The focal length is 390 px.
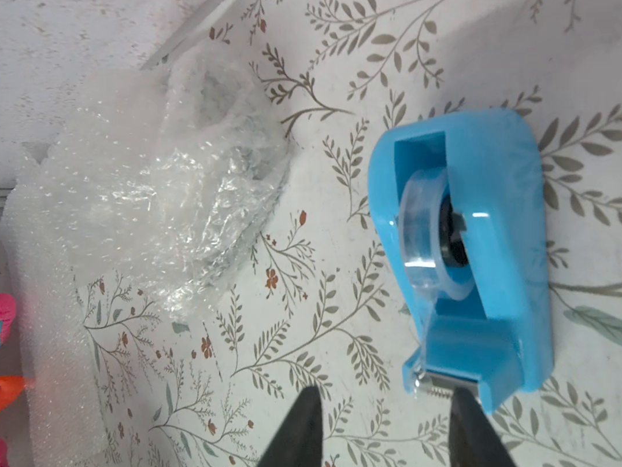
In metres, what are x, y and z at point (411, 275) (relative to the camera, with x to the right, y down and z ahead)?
(0.035, 0.013, 0.131)

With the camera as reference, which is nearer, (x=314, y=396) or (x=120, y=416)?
(x=314, y=396)

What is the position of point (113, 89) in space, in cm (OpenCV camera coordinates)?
(-13.1, -9.3, 28.7)

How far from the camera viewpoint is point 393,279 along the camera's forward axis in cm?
19.6

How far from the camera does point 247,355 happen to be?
11.91 inches

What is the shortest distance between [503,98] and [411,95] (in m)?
0.04

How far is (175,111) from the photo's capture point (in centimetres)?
21.5

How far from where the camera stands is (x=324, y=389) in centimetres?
24.5

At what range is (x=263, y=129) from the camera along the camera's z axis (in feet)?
0.73

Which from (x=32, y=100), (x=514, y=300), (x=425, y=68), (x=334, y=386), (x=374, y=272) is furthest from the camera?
(x=32, y=100)

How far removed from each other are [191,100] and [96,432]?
0.48 m

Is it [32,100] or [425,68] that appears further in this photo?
[32,100]

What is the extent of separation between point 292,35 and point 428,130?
141 millimetres

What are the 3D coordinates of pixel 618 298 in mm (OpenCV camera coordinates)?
(109, 22, 122)

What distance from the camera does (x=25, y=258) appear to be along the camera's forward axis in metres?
0.75

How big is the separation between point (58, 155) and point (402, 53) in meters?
0.23

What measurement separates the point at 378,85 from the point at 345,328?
0.412ft

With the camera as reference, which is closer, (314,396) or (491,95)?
(314,396)

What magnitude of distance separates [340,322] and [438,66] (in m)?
0.14

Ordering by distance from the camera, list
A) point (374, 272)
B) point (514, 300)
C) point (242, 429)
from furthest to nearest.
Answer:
1. point (242, 429)
2. point (374, 272)
3. point (514, 300)

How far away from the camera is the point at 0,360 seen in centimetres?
79.7

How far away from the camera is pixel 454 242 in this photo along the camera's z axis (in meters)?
0.13

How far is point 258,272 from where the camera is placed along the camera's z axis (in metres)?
0.28
